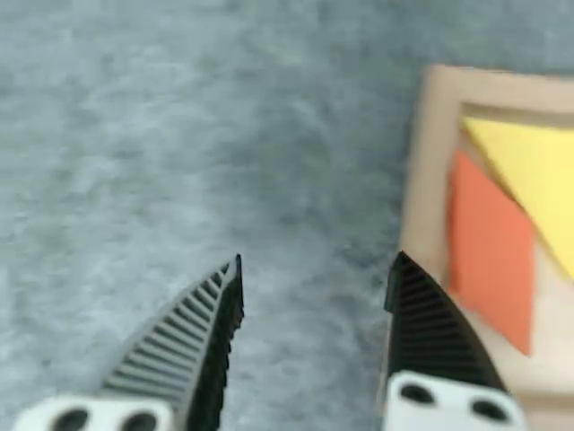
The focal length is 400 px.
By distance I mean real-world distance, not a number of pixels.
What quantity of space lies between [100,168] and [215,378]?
0.079 metres

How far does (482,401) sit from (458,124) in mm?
88

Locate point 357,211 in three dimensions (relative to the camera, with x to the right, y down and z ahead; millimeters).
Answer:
(24, -2, 137)

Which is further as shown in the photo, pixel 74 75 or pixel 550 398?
pixel 550 398

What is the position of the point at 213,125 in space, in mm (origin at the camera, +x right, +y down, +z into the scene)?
(-23, -30, 131)

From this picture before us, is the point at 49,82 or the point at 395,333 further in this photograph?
the point at 49,82

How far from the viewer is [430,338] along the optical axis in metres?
0.091

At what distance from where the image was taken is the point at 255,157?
0.133m

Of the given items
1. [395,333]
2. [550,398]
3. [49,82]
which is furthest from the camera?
[550,398]

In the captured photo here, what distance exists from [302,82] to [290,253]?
0.186ft

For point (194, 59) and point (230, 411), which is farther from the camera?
point (230, 411)

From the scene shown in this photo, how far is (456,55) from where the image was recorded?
0.129 meters

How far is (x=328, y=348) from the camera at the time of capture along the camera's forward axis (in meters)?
0.147

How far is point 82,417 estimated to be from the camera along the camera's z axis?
0.232ft

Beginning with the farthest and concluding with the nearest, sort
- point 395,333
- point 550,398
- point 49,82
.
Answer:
point 550,398, point 49,82, point 395,333

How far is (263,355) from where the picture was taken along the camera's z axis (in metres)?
0.147

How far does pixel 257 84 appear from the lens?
0.129 meters

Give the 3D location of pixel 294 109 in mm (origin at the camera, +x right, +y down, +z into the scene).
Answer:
(3, -34, 131)

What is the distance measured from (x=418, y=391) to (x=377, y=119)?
8.5cm

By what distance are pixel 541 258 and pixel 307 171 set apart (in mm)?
85

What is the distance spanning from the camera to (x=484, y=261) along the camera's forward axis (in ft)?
0.445

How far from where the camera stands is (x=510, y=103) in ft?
0.422

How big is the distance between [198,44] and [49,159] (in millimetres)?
60
